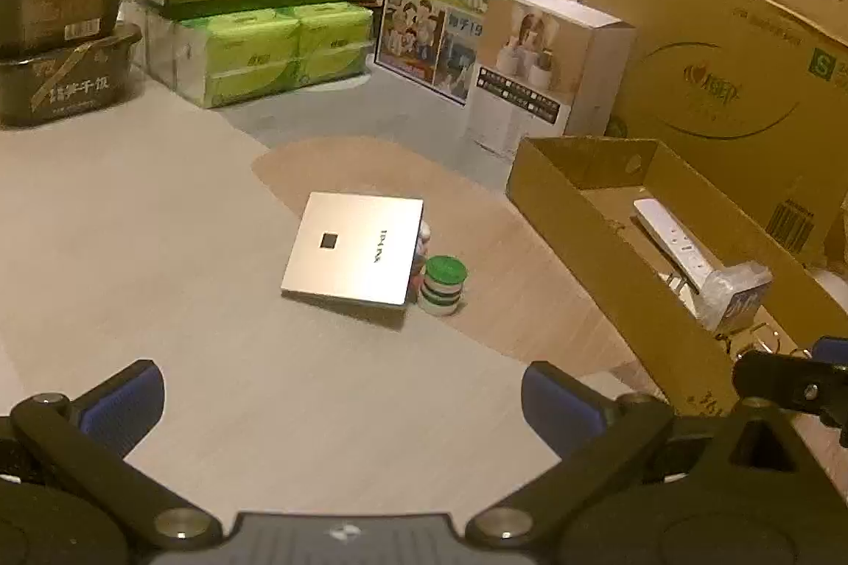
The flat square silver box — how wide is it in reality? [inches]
3.4
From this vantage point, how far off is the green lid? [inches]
15.1
